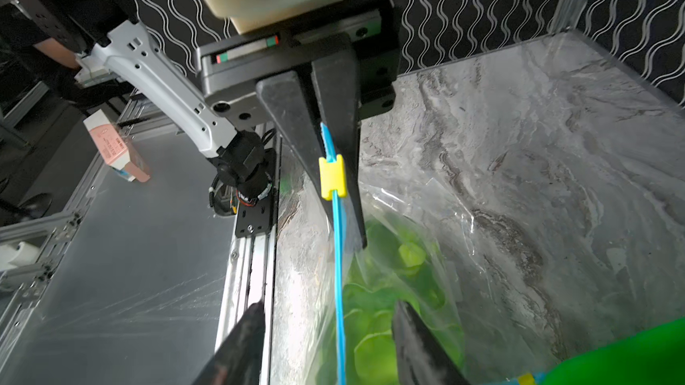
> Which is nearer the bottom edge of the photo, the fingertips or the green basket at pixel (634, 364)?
the green basket at pixel (634, 364)
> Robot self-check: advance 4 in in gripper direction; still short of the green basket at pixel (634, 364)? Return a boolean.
false
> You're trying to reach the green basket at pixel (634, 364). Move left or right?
right
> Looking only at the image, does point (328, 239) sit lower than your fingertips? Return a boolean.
false
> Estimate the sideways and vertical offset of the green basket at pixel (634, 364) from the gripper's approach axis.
right by 10.7 in and down by 6.7 in
